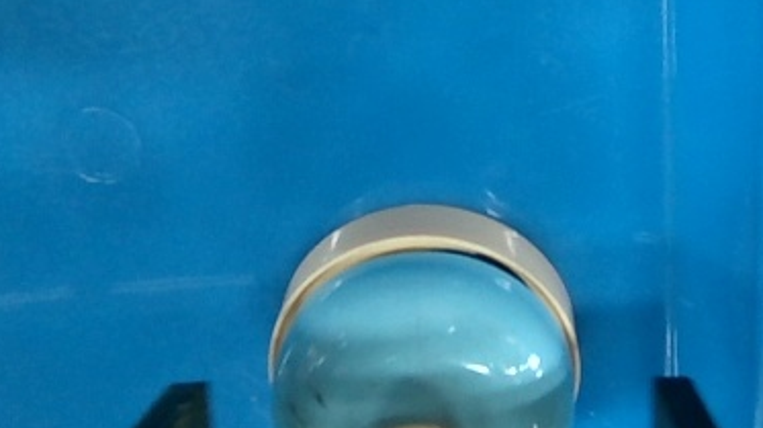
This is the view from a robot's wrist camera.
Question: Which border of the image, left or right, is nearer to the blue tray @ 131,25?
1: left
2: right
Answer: 1: left

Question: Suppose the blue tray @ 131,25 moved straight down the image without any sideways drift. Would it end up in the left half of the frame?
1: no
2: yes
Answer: 2: yes

